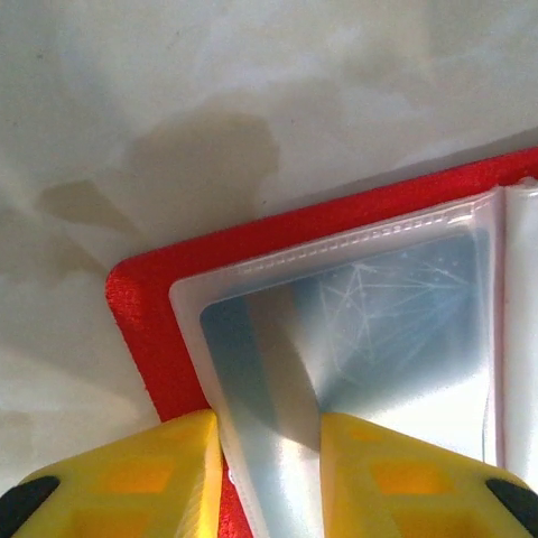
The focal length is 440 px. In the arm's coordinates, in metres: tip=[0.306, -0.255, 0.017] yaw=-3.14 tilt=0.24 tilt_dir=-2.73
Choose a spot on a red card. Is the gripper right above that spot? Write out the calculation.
Red card: at (138, 285)
Spot straight below the gripper: (270, 431)
Offset right in the image ≈ -0.024 m
Offset up in the image ≈ 0.035 m
Image right, in the arm's axes = (cos(yaw), sin(yaw)) = (cos(-3.14), sin(-3.14)) = (-1.000, -0.002)
Image up, in the arm's axes = (-sin(yaw), cos(yaw)) = (0.002, -1.000)
Move = offset right · image right + offset up · image up = -0.024 · (-1.000, -0.002) + 0.035 · (0.002, -1.000) = (0.024, -0.035) m
New position = tip + move = (0.306, -0.255) + (0.024, -0.035) = (0.330, -0.290) m
Distance to move = √(0.024² + (-0.035)²) = 0.042 m
Lined up (within 0.02 m)? 0.042 ≥ 0.02, so no
